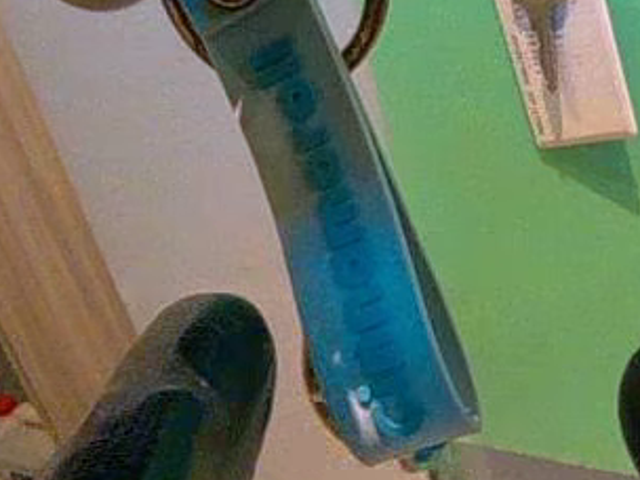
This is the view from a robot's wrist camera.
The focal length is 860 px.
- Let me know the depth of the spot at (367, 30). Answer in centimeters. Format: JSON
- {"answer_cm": 14}
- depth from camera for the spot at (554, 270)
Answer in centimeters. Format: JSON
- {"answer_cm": 39}
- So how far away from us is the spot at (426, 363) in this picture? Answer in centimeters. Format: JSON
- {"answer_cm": 10}
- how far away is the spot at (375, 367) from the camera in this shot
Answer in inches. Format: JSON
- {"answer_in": 4}
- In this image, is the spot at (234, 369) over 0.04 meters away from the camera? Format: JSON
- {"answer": true}
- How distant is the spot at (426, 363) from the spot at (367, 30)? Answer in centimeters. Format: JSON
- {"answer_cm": 6}
